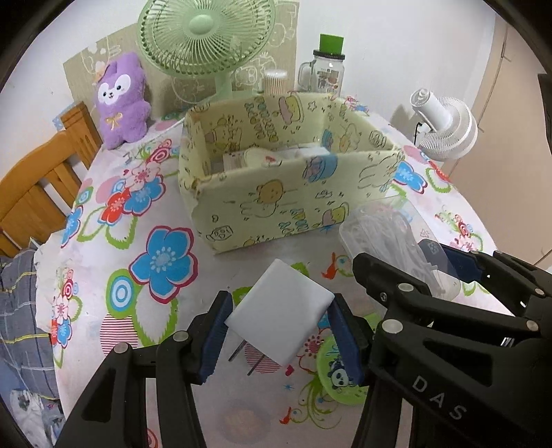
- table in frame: yes
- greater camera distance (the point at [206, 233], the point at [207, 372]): the point at [206, 233]
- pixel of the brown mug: brown mug not found
